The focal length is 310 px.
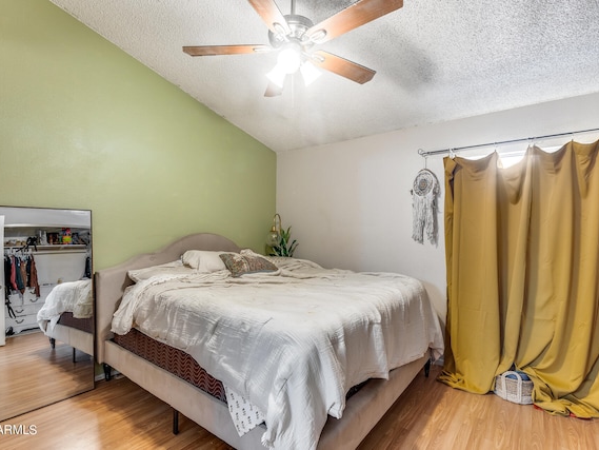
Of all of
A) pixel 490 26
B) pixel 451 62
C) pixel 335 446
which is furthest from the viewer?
pixel 451 62

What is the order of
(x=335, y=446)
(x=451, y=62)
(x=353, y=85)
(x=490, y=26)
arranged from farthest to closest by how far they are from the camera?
(x=353, y=85) > (x=451, y=62) > (x=490, y=26) > (x=335, y=446)

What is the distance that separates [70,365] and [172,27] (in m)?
2.66

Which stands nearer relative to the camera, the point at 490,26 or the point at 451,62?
the point at 490,26

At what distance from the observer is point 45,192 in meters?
2.26

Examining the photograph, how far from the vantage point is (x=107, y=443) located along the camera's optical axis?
1.81m

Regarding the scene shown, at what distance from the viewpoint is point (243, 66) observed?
2.61 metres

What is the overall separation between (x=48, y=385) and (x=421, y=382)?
2830mm

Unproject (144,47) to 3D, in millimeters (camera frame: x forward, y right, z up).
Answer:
(2617, -1306, 1493)

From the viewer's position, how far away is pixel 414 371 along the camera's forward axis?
2.23 meters

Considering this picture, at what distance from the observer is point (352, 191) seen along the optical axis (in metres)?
3.47

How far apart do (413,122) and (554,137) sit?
3.61 ft

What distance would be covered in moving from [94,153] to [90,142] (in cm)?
8

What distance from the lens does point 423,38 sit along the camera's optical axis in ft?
6.57

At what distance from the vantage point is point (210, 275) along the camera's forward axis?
2572 mm

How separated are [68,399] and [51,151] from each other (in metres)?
1.83

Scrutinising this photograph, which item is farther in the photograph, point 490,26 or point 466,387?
point 466,387

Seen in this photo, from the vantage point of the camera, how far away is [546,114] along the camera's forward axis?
2.41m

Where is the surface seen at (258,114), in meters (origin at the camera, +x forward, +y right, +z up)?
(3.34, -0.44, 1.19)

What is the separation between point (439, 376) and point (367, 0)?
2.73 metres

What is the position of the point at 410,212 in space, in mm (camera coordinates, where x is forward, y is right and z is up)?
(3047, 1088, 125)

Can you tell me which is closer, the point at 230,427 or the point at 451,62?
the point at 230,427

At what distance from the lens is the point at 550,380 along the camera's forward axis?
2.24 m
